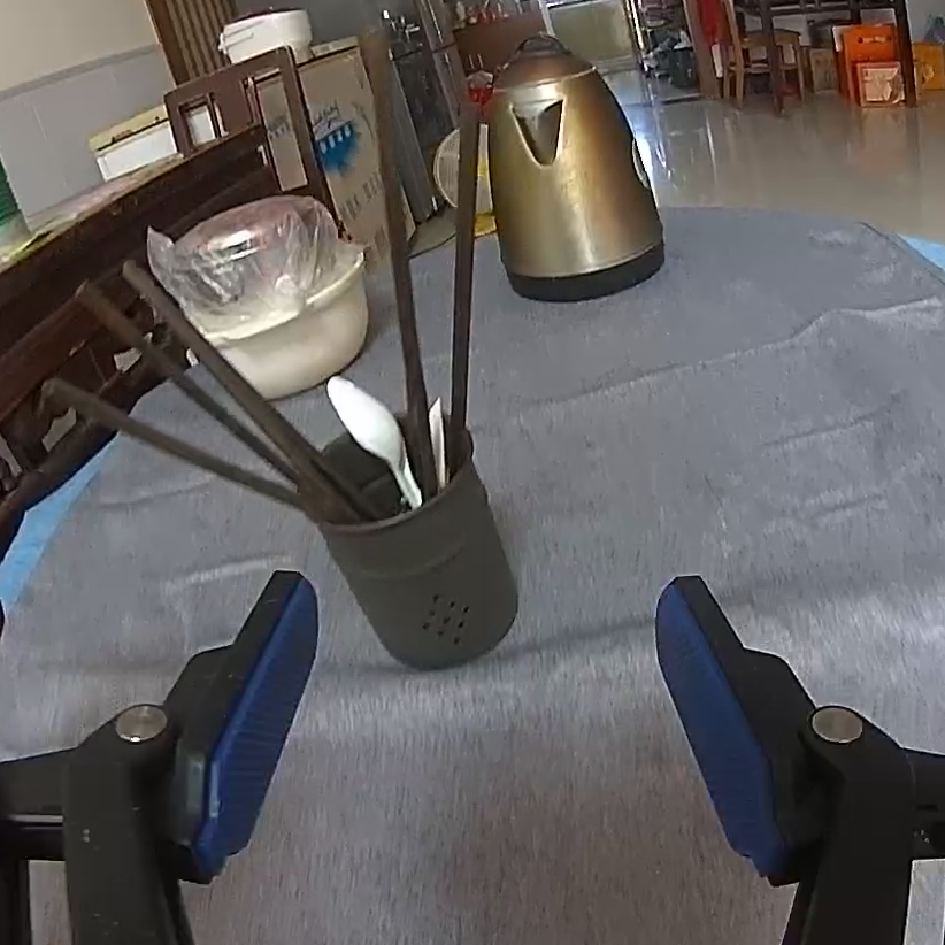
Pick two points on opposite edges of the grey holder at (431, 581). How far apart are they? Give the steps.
True span ≈ 7.0 cm
Edges: (339, 568), (494, 521)
Span in pixels = sqrt((494 - 339)^2 + (568 - 521)^2) = 162 px
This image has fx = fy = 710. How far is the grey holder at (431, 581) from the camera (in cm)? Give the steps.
Distance = focal length * true span / span in pixels = 710 * 7.0 / 162 = 30.7 cm
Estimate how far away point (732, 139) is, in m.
3.15
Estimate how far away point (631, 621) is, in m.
0.32
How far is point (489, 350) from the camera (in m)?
0.59
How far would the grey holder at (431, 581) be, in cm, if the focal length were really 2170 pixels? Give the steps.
Distance = focal length * true span / span in pixels = 2170 * 7.0 / 162 = 93.8 cm
